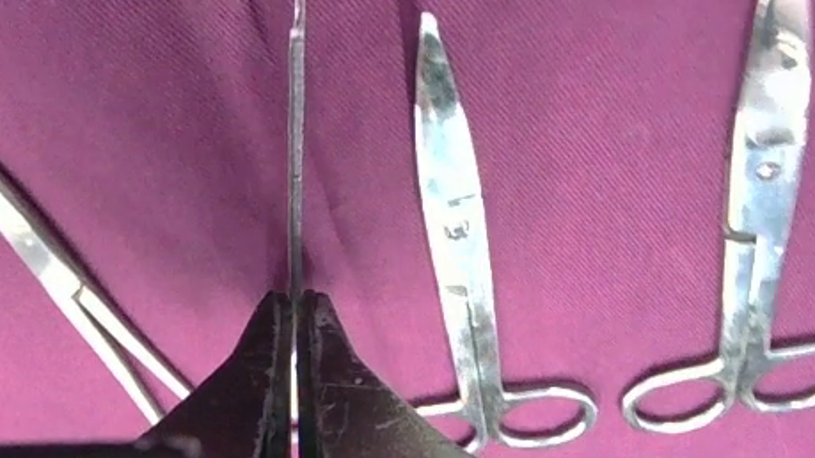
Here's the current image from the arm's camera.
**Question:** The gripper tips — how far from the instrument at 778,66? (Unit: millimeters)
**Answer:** 90 mm, roughly.

